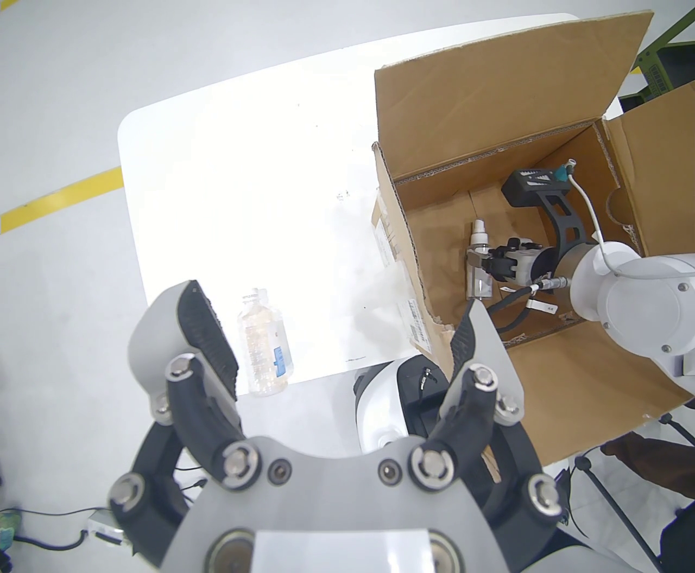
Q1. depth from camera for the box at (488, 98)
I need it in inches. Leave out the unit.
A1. 9.8

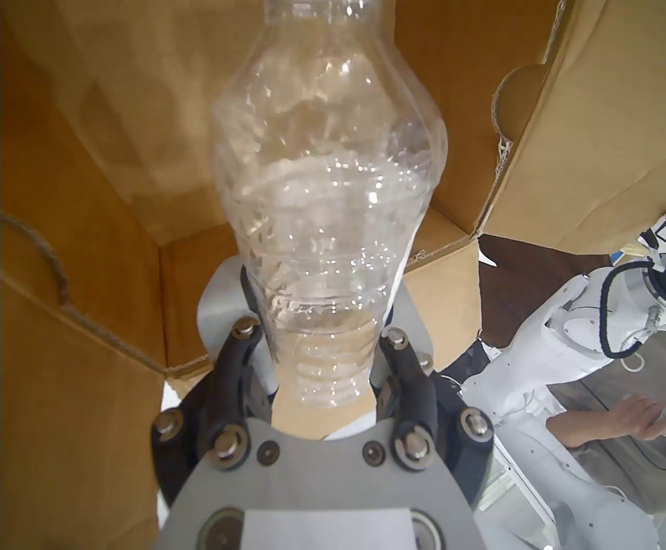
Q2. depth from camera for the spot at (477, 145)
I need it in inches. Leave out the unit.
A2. 7.7

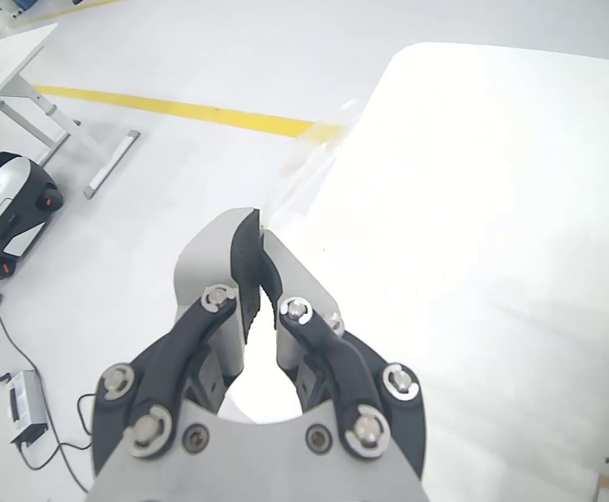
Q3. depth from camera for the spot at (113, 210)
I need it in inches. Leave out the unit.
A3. 52.4

